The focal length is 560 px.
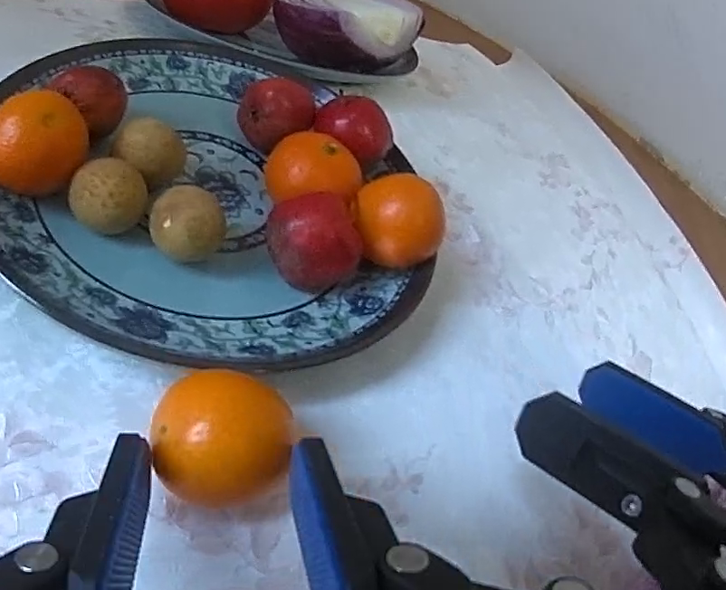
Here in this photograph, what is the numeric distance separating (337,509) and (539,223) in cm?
23.7

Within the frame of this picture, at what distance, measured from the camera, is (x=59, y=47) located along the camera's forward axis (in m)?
0.229

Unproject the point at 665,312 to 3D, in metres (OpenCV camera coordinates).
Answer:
(0.185, 0.009, 0.299)

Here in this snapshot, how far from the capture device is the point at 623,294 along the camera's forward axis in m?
0.287

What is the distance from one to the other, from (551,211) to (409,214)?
0.162 metres

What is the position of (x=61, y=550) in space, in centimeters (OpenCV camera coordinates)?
(-4.5, 4.0, 7.0)

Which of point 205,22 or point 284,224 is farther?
point 205,22

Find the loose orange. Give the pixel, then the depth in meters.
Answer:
(222,435), 0.106 meters

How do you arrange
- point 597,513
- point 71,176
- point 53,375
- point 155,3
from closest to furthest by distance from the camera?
point 53,375, point 71,176, point 597,513, point 155,3

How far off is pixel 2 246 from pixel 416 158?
205 mm

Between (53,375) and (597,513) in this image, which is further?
(597,513)

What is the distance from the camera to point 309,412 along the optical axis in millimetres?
160

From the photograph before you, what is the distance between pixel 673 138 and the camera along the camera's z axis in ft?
1.709

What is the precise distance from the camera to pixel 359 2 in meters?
0.262

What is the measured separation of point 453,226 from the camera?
25.4 centimetres

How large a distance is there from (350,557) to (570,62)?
0.565 meters

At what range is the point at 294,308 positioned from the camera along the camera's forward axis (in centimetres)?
17.5

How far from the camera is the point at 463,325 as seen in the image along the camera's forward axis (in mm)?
214
